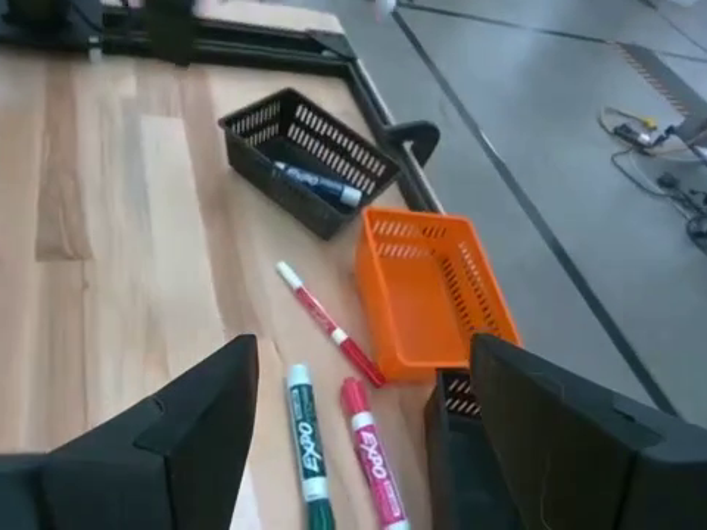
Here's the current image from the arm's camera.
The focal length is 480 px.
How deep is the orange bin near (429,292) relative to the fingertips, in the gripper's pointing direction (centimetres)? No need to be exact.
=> about 32 cm
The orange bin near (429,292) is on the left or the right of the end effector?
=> right
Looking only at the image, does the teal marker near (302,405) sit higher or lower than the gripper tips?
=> lower
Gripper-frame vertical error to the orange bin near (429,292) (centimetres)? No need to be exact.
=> 13 cm down
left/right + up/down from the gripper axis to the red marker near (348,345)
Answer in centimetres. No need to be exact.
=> 1 cm right, 14 cm down
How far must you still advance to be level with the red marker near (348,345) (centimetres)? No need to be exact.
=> about 25 cm
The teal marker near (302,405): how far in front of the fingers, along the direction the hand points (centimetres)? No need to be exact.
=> about 19 cm
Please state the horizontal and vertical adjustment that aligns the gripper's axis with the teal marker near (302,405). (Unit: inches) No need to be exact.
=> 1 in left, 6 in down
